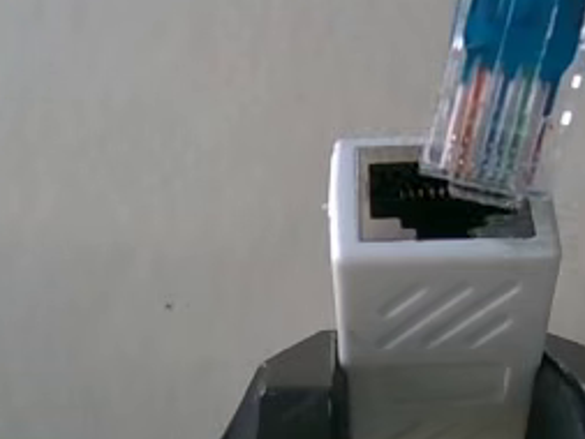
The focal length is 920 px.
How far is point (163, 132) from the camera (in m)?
0.132
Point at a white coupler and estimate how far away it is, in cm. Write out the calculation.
Pixel: (438, 324)
Endpoints: (336, 309), (549, 309)
Size in pixels = 549 - 336 = 213 px
Real size ~ 2.0 cm
Depth = focal length * real size / size in pixels = 920 * 2.0 / 213 = 8.6 cm
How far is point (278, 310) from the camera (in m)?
0.119
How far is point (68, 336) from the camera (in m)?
0.118
